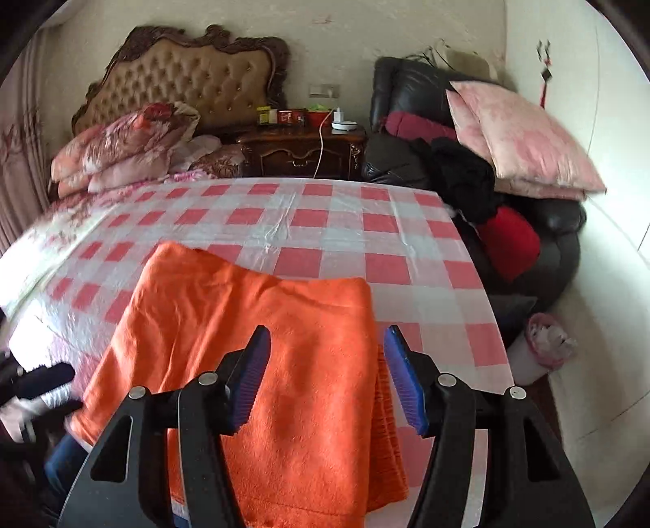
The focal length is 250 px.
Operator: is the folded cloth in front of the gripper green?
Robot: no, it's orange
Operator: 40 cm — is the surface at (146,317) closer than that to the camera?
Robot: Yes.
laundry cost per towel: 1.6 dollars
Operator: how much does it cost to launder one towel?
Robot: it costs 1.6 dollars per towel.
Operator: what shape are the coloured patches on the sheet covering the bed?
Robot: squares, in a check pattern
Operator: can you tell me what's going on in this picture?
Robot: two black gripper arms with blue tips are over an orange cloth on a bed with a checked cover, with a nightstand and a black leather seat piled with cushions behind.
Operator: Tell me how far into the scene the surface at (382,419) sits, measured from the camera. (Unit: centimeters) A rough figure will do.
Robot: It's roughly 15 cm from the lens.
